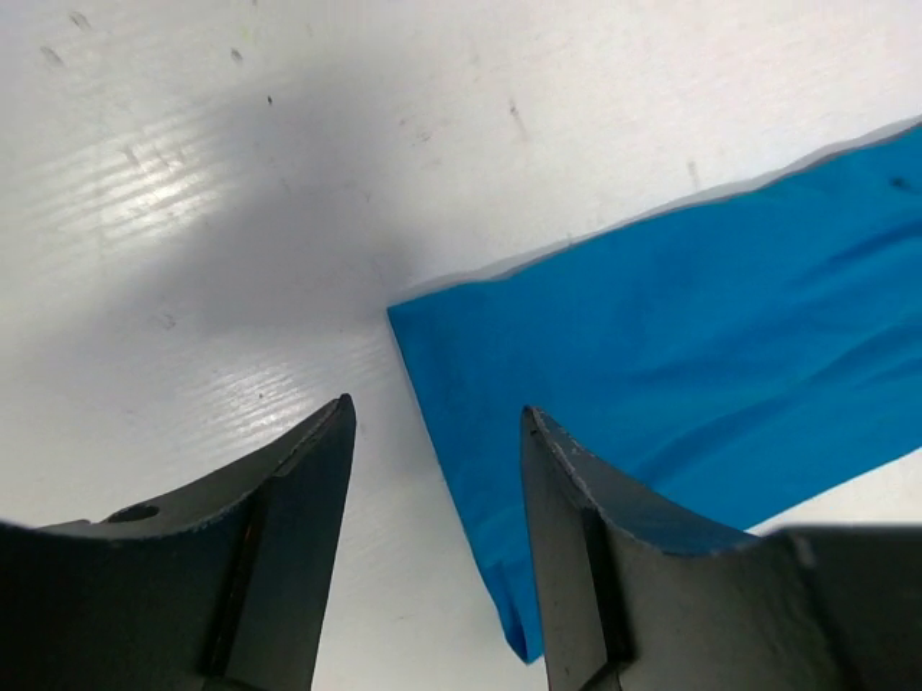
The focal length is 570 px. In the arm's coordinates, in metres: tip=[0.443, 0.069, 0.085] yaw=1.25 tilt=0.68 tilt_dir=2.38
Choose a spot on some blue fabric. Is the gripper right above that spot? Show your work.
Blue fabric: at (725, 346)
Where the gripper would land: (384, 345)
Gap right in the picture ≈ 0.154 m
Gap up in the picture ≈ -0.010 m
Picture right, in the arm's axes = (cos(yaw), sin(yaw)) = (cos(1.25), sin(1.25)) = (0.315, 0.949)
Picture up, in the arm's axes = (-sin(yaw), cos(yaw)) = (-0.949, 0.315)
Move = gap right × picture right + gap up × picture up = 0.154 × (0.315, 0.949) + (-0.010) × (-0.949, 0.315) = (0.058, 0.143) m
Goal = tip + move = (0.443, 0.069) + (0.058, 0.143) = (0.501, 0.212) m
Length of the move = √(0.058² + 0.143²) = 0.154 m
Lined up (within 0.02 m)? 0.154 ≥ 0.02, so no
